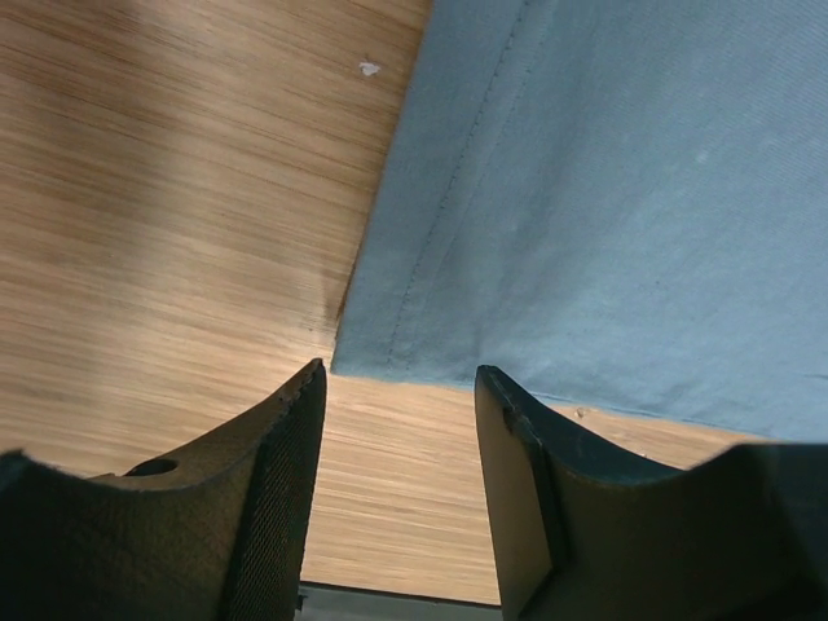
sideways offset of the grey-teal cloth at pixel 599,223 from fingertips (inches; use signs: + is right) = +2.0
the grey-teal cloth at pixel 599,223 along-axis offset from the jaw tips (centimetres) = 1.7
